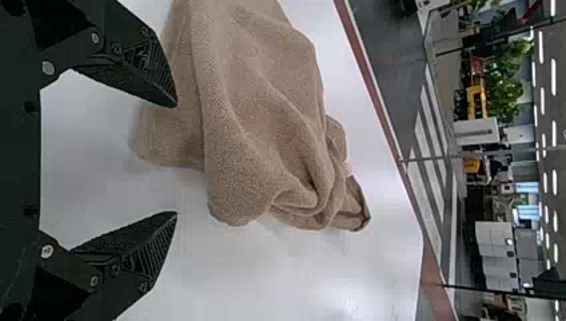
Camera distance of the towel at <267, 121>, in cm? No need to be exact.
28 cm
Distance from camera: which is greater, the spot at pixel <423, 171> or the spot at pixel <267, 281>?
the spot at pixel <423, 171>
I'm trying to figure out if the spot at pixel <469, 233> or the spot at pixel <264, 249> is closer to the camera. Which?
the spot at pixel <264, 249>
Distance of the spot at pixel <414, 197> from camera < 900 cm? True or false?
true
Has the spot at pixel <289, 64> got more than 64 cm of space between it and the camera? True or false?
false
What is the distance between the spot at pixel <469, 233> and the towel at <267, 121>, measured point to point, in cm? No need to be exact.
862 cm
